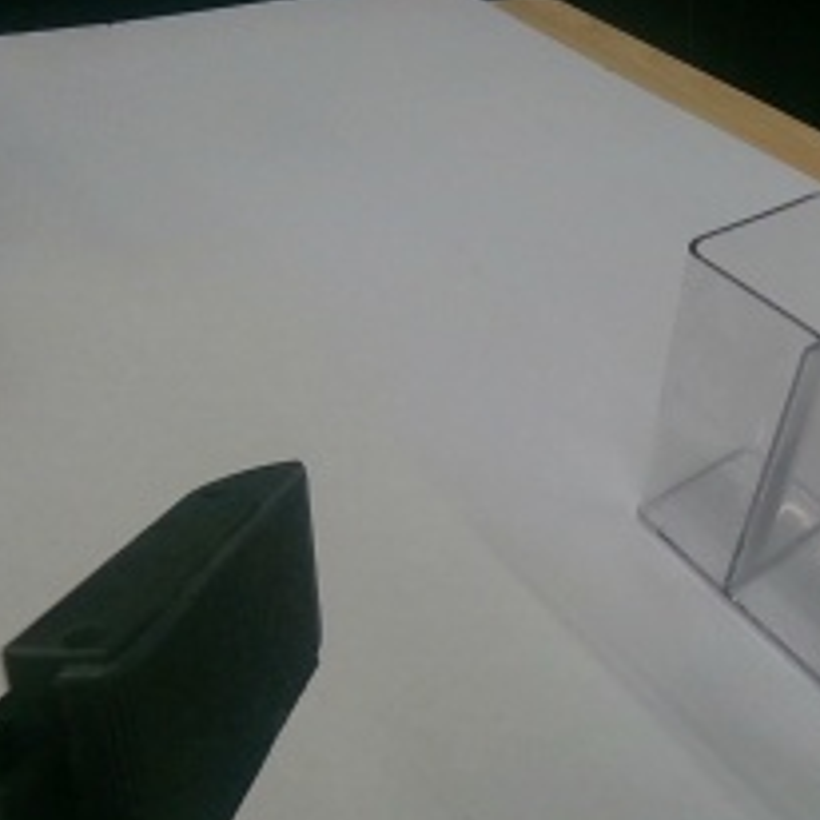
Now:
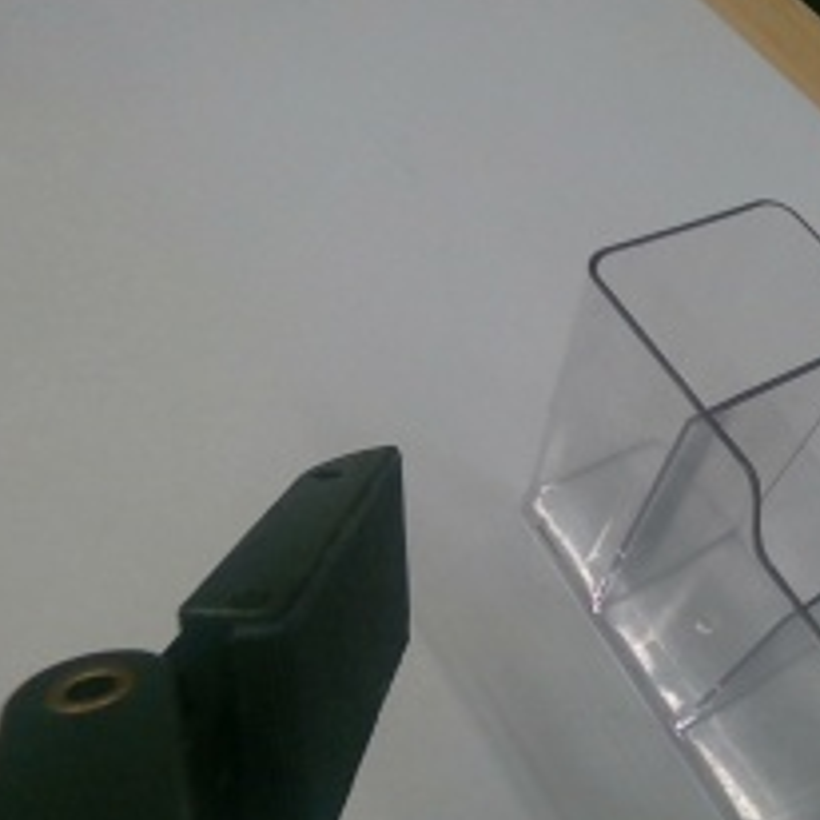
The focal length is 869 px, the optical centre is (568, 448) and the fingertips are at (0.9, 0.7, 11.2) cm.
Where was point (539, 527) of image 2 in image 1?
[658, 533]
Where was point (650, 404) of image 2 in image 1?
[761, 358]
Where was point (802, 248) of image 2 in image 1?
out of view
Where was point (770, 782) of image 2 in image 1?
out of view
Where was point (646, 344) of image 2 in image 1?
[753, 294]
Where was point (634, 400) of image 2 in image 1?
[732, 388]
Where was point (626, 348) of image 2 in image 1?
[737, 303]
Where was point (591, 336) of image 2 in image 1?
[697, 308]
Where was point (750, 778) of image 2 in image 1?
out of view
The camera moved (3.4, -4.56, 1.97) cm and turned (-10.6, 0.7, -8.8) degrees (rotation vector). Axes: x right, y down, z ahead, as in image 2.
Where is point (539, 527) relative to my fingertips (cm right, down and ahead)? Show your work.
Same point in image 1: (658, 533)
Lens distortion: small
Corrected for the turn = (658, 533) rotated by (10.6, -0.7, 8.8) degrees = (645, 384)
Disparity in y = 384 - 527 = -143 px
Pixels from centre = 384 - 448 = -64 px
Depth = (focal length * move down - pixels from centre * move ahead) / disparity = (869 * (-4.56) - (-64) * 1.97) / (-143) = (-3962.64 - (-126.08)) / (-143) = -3836.56 / (-143) = 26.8 cm
Right of the camera = (x - centre x) * depth / focal length = (539 - 568) * 26.8 / 869 = -0.9 cm
Down from the camera = (y - centre y) * depth / focal length = (527 - 448) * 26.8 / 869 = 2.4 cm
Offset = (right, down, depth) - fingertips = (-0.9, 2.4, 26.8) - (0.9, 0.7, 11.2) = (-1.8, 1.7, 15.6) cm
Between the fingers? no
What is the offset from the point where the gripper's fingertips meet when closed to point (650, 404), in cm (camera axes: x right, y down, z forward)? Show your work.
Same point in image 1: (761, 358)
Lens distortion: small
Corrected for the turn = (761, 358) rotated by (10.6, -0.7, 8.8) degrees = (781, 223)
Disparity in y = 223 - 404 = -181 px
Pixels from centre = 223 - 448 = -225 px
Depth = (focal length * move down - pixels from centre * move ahead) / disparity = (869 * (-4.56) - (-225) * 1.97) / (-181) = (-3962.64 - (-443.25)) / (-181) = -3519.39 / (-181) = 19.4 cm
Right of the camera = (x - centre x) * depth / focal length = (650 - 568) * 19.4 / 869 = 1.8 cm
Down from the camera = (y - centre y) * depth / focal length = (404 - 448) * 19.4 / 869 = -1.0 cm
Offset = (right, down, depth) - fingertips = (1.8, -1.0, 19.4) - (0.9, 0.7, 11.2) = (0.9, -1.7, 8.2) cm
Between the fingers? no
